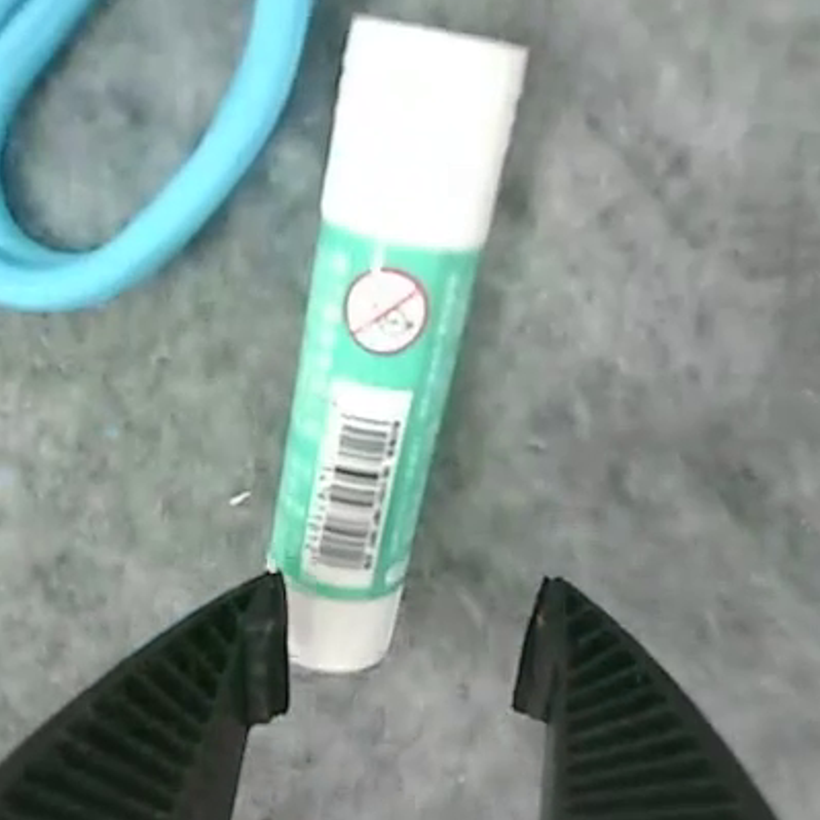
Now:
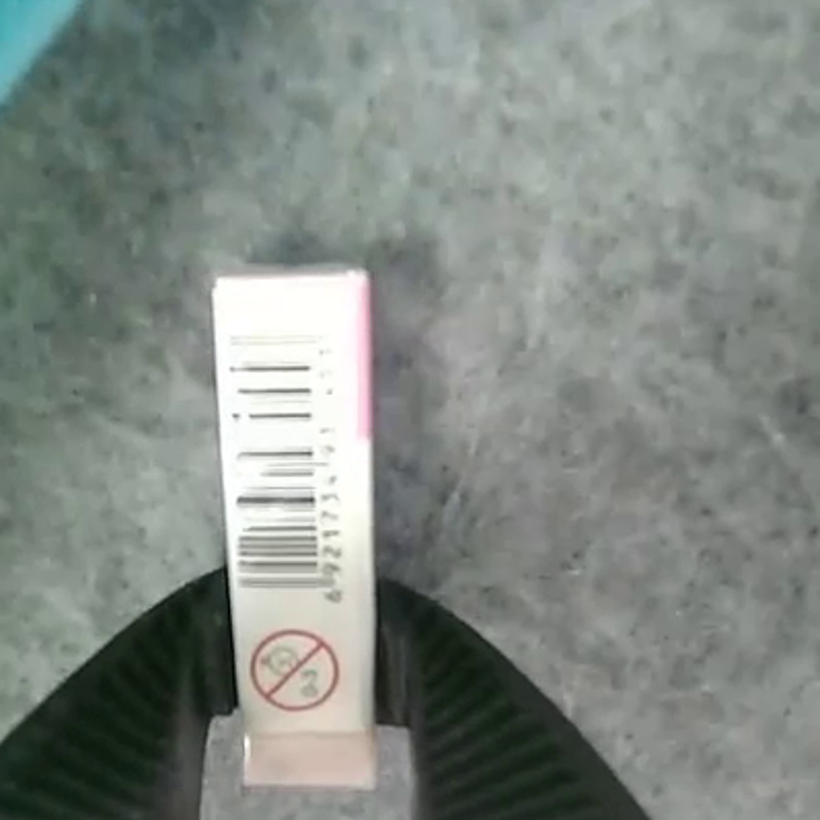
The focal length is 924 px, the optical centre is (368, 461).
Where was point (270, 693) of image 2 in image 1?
moved
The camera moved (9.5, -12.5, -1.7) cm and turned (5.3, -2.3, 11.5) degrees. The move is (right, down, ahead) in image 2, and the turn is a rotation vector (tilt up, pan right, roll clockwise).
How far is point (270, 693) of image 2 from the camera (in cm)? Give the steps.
Match in image 1: it moved, so can't triangulate
Depth ≈ 11.6 cm
